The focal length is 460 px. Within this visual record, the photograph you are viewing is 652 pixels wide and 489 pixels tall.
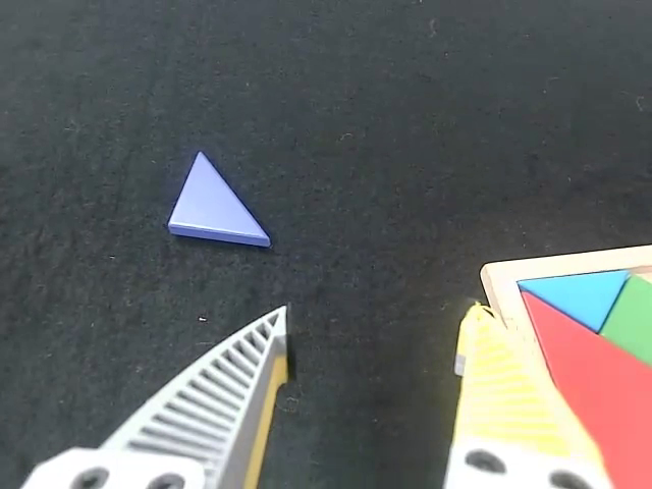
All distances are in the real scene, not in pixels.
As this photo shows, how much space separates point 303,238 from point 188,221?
0.051 meters

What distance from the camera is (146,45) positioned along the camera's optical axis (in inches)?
11.35

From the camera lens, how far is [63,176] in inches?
9.19

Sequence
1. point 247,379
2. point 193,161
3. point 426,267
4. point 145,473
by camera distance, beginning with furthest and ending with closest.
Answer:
1. point 193,161
2. point 426,267
3. point 247,379
4. point 145,473

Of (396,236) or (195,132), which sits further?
(195,132)

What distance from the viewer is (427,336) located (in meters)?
0.180

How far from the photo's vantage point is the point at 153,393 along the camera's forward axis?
17.2 cm

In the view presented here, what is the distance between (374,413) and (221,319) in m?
0.070

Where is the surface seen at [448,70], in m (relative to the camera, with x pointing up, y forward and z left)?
(0.100, 0.265, -0.071)

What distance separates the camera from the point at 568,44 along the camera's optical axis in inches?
10.77

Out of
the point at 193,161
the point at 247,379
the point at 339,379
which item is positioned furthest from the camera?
the point at 193,161

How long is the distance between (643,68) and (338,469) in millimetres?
268

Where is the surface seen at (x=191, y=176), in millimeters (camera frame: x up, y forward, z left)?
(33, 220, 64)

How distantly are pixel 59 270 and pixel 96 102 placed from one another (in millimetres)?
110

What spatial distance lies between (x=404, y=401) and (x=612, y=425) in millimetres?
69

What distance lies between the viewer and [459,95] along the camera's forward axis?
25.3cm

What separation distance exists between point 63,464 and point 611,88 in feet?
0.959

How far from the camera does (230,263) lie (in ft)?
0.661

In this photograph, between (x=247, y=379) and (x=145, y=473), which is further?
(x=247, y=379)

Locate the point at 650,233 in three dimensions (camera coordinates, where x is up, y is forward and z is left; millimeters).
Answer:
(5, 201, -142)

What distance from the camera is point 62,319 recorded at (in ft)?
0.625

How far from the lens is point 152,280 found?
198 mm

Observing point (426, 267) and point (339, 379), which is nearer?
point (339, 379)
